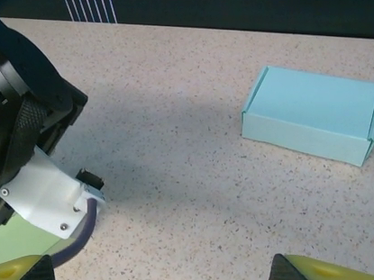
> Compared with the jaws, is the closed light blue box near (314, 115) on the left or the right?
Should be right.
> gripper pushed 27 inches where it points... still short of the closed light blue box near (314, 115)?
no
